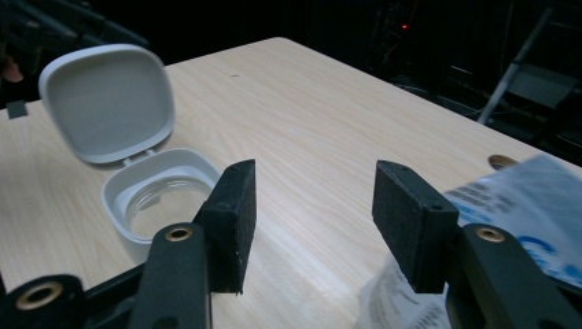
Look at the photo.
Looking through the camera, the spot at pixel (209,237) is about 7 cm away.
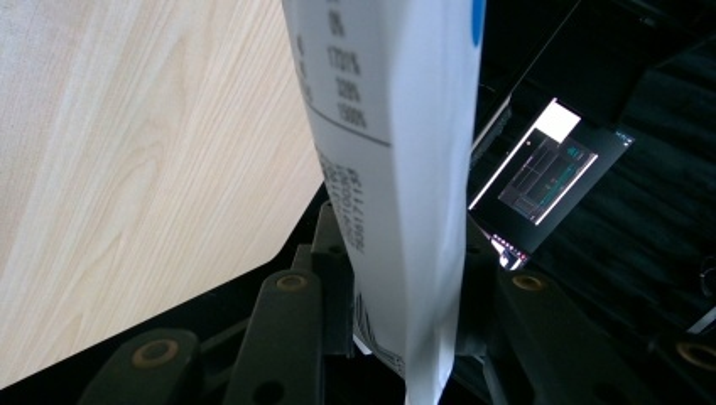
Looking through the camera, the lit screen seen at (546,169) is about 118 cm away.
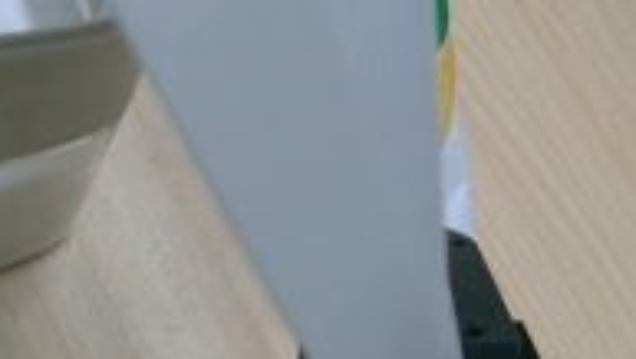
Looking through the camera, the spot at pixel (578,130) is about 36 cm away.
